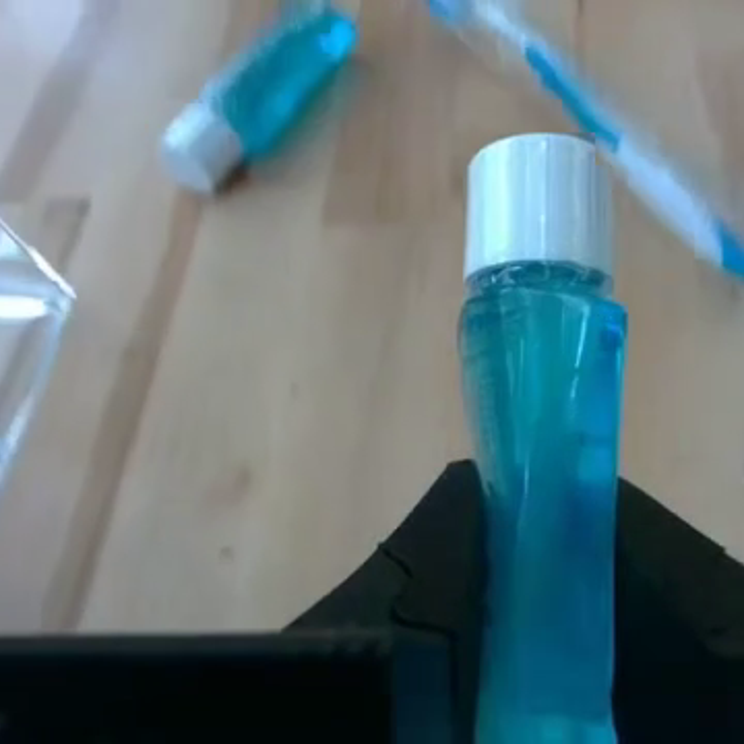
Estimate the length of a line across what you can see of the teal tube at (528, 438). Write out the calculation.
True size: about 2.0 cm
Opposite edges: (474, 438), (618, 438)
Size in pixels = 618 - 474 = 144 px
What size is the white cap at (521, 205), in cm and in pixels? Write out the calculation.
True size: about 2.1 cm
Opposite edges: (468, 205), (610, 205)
Size in pixels = 610 - 468 = 142 px
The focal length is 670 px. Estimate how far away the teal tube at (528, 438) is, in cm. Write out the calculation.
Distance = focal length * true size / size in pixels = 670 * 2.0 / 144 = 9.3 cm
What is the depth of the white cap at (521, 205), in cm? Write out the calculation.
Distance = focal length * true size / size in pixels = 670 * 2.1 / 142 = 9.9 cm
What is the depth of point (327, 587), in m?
0.163
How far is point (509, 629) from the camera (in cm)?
7.9
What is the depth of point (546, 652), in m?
0.078
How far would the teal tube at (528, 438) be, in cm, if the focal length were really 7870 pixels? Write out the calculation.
Distance = focal length * true size / size in pixels = 7870 * 2.0 / 144 = 109.3 cm
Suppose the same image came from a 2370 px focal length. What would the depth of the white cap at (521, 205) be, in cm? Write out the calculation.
Distance = focal length * true size / size in pixels = 2370 * 2.1 / 142 = 35.0 cm
